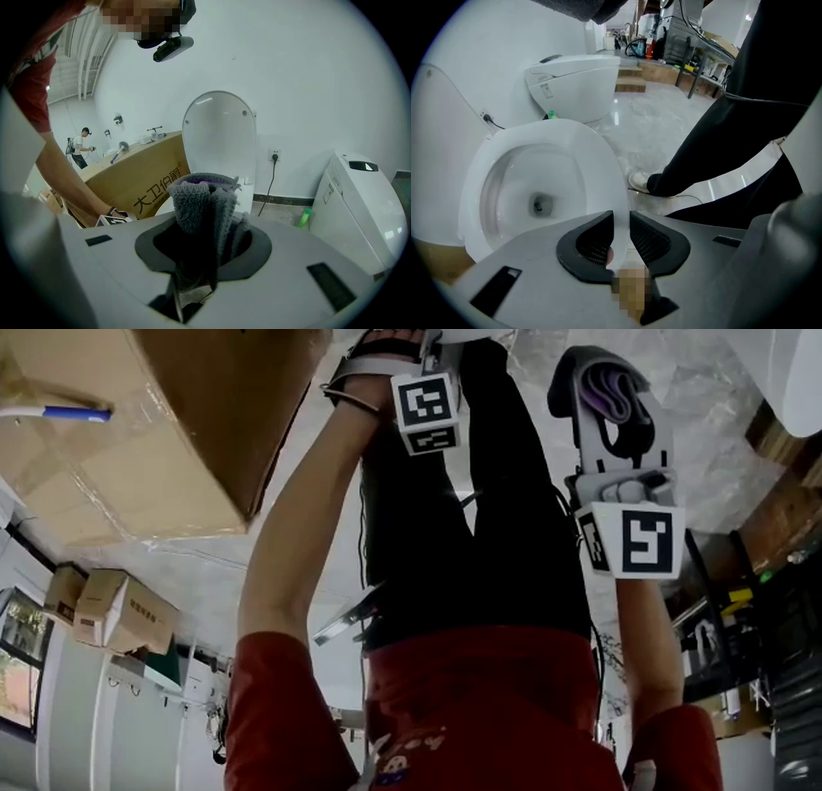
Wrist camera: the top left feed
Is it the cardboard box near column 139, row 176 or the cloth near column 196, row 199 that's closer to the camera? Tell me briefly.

It's the cloth.

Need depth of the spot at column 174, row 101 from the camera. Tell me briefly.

I'd estimate 68.2 centimeters.

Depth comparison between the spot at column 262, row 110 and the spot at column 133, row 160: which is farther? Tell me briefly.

the spot at column 262, row 110

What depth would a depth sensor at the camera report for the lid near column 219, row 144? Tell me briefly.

The depth is 43.5 centimeters.

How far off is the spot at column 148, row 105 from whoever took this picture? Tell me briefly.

It's 81.4 centimeters away.

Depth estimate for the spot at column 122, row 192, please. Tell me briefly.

32.8 centimeters or so.

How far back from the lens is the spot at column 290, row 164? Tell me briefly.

Somewhere near 52.0 centimeters.

